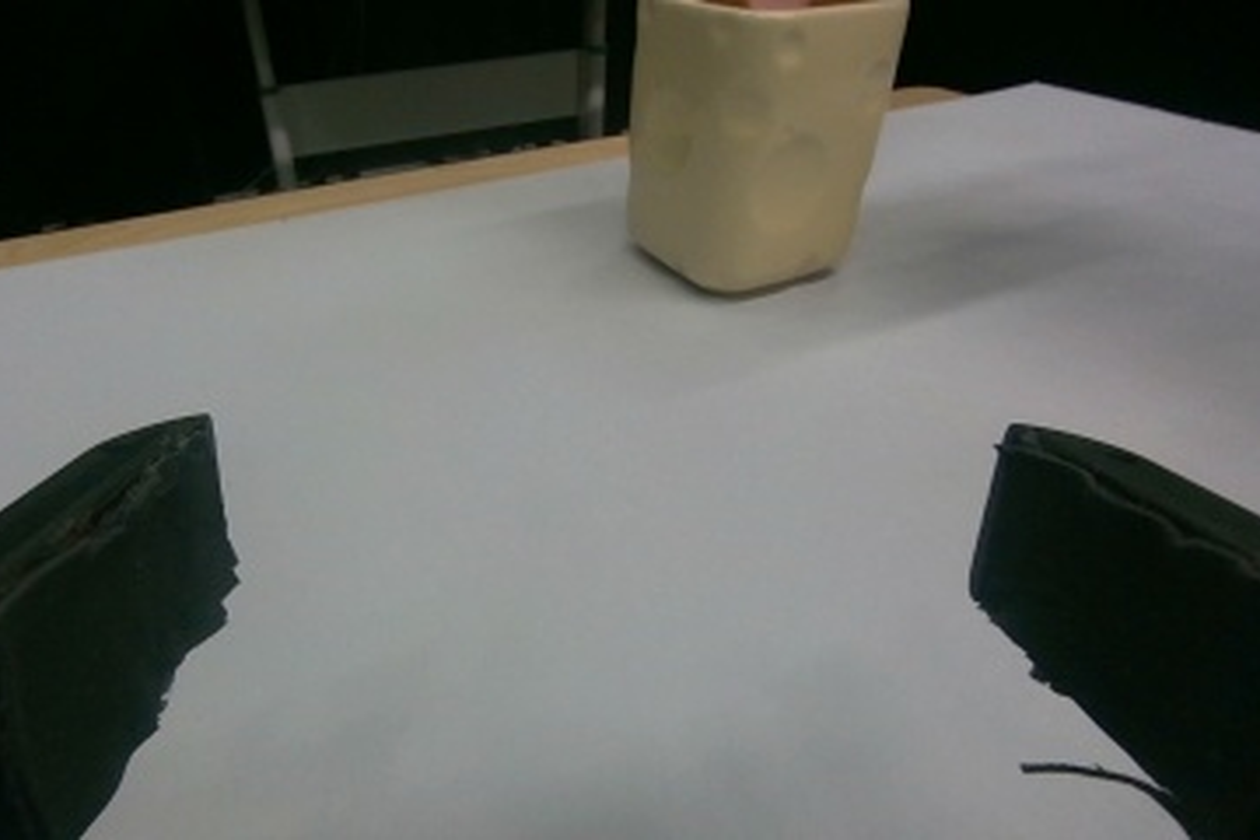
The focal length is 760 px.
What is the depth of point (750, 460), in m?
0.244
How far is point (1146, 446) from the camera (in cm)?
24.6
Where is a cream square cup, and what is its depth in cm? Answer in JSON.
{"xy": [761, 85], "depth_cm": 27.0}
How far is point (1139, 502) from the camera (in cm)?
7.1
